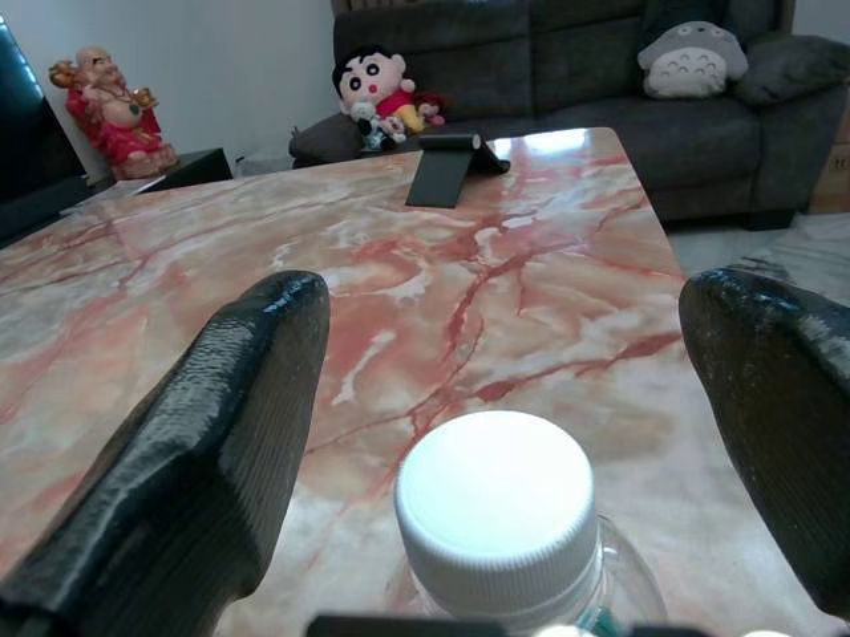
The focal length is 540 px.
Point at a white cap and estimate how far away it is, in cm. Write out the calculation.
Pixel: (494, 519)
Opposite edges: (401, 525), (593, 505)
Apparent size = sqrt((593 - 401)^2 + (525 - 505)^2) = 193 px
True size ≈ 3.0 cm
Depth = focal length * true size / apparent size = 540 * 3.0 / 193 = 8.4 cm
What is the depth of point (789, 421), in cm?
7.2
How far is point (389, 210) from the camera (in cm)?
58.1
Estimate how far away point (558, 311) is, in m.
0.351
